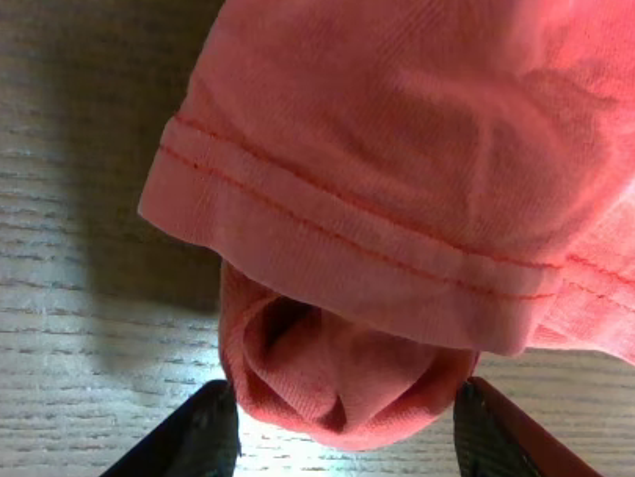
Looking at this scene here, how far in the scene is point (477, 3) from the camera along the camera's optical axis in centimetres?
7.8

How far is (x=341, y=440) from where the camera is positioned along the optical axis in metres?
0.102

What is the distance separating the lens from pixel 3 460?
114 millimetres

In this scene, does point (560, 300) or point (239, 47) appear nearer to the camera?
point (239, 47)

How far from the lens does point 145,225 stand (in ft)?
0.343

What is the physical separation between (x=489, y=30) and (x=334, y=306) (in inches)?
2.04

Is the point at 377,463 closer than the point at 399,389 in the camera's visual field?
No

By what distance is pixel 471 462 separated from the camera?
86 mm

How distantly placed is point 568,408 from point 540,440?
0.284 feet

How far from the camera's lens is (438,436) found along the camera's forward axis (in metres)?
0.135

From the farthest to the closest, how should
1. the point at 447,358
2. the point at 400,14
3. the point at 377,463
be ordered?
the point at 377,463
the point at 447,358
the point at 400,14

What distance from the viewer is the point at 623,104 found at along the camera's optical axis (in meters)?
0.100

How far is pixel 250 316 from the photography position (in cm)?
9.4

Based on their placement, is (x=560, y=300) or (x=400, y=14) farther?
(x=560, y=300)

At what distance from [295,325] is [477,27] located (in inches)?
2.43

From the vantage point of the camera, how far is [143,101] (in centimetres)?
9.8

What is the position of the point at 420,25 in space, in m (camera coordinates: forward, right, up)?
(0.079, 0.016, 0.034)

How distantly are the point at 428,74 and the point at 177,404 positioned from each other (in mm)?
89

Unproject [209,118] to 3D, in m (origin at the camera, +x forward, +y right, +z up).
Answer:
(0.083, -0.017, 0.020)

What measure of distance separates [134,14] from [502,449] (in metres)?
0.094

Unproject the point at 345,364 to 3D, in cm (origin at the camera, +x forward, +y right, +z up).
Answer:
(9.6, 0.5, -2.4)

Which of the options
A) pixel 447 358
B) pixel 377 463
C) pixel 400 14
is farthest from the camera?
pixel 377 463

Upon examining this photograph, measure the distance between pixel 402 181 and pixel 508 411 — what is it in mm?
40
